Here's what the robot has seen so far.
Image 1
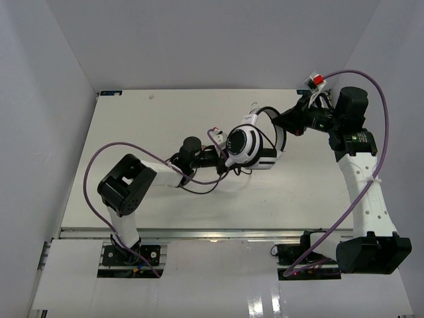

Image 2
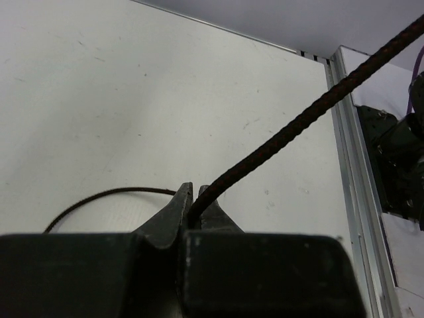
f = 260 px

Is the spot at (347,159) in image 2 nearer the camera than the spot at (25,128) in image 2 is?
No

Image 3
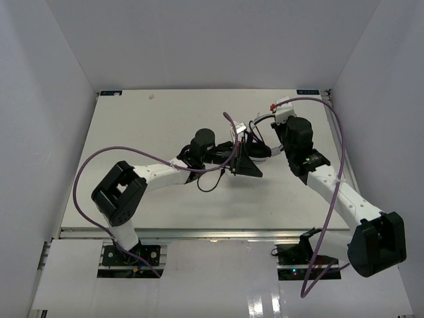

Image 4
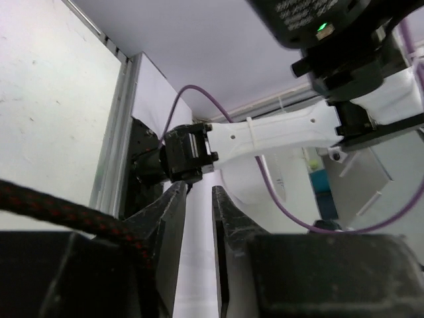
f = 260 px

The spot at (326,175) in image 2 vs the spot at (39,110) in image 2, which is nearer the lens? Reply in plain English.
That's the spot at (39,110) in image 2.

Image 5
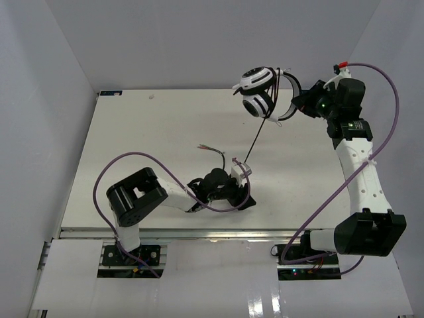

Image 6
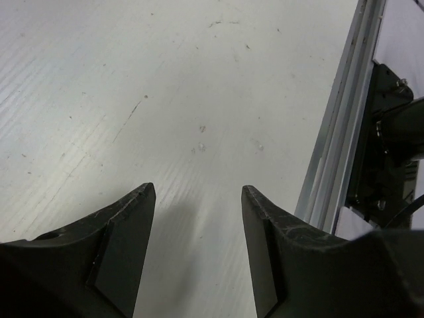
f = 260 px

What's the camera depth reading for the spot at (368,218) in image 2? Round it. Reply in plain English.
About 13 in from the camera.

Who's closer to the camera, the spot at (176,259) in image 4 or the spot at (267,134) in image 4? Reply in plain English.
The spot at (176,259) in image 4 is the nearer one.

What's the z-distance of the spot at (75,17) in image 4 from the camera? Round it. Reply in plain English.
Approximately 17 in.

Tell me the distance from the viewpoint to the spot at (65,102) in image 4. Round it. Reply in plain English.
The depth is 14 in.

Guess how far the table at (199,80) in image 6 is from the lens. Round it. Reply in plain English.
Somewhere near 8 in.

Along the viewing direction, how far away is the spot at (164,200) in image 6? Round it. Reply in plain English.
About 7 in from the camera.

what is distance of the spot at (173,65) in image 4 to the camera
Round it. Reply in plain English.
Roughly 25 in from the viewpoint.

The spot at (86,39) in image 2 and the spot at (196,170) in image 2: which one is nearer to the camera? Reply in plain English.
The spot at (196,170) in image 2 is in front.

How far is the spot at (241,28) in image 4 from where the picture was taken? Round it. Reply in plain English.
Its depth is about 22 in.

